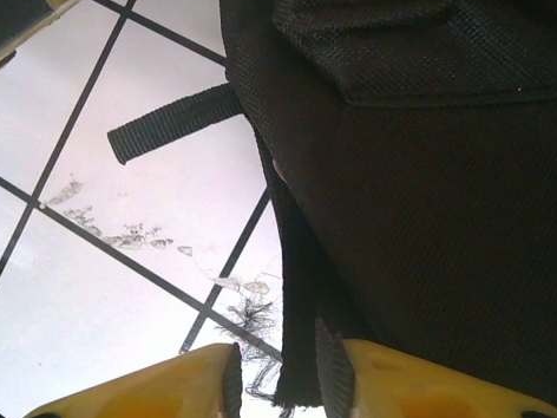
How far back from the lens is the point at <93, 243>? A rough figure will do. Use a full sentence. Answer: From where the picture was taken, the point at <93, 243> is about 0.22 m away.
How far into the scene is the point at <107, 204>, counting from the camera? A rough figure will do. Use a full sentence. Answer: The camera depth at the point at <107, 204> is 0.21 m.
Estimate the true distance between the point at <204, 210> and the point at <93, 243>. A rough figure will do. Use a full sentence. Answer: The point at <93, 243> lies at a distance from the point at <204, 210> of about 0.06 m.
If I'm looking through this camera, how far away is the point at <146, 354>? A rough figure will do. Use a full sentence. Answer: The camera depth at the point at <146, 354> is 0.21 m.
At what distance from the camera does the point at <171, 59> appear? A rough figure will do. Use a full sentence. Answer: Looking through the camera, the point at <171, 59> is about 0.21 m away.
